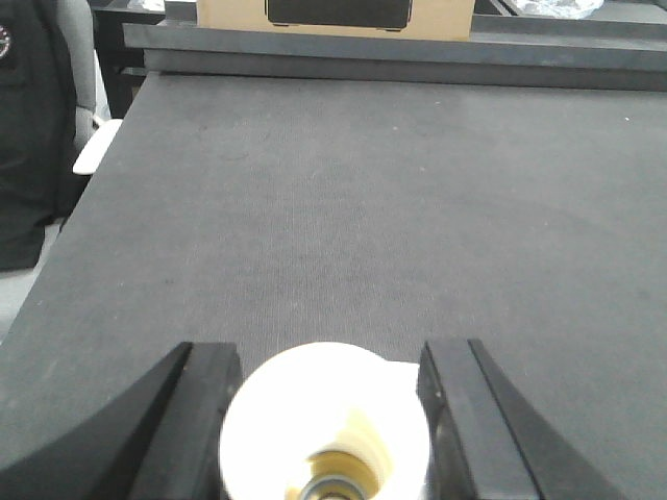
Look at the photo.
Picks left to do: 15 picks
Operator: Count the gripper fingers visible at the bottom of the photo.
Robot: Two
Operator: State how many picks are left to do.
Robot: There are 15 picks left to do.
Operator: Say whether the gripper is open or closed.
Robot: Partly open, around an object
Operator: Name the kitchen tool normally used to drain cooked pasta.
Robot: A colander
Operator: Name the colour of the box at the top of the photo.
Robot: Light brown
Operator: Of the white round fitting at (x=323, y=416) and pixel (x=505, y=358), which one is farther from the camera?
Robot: Pixel (x=505, y=358)
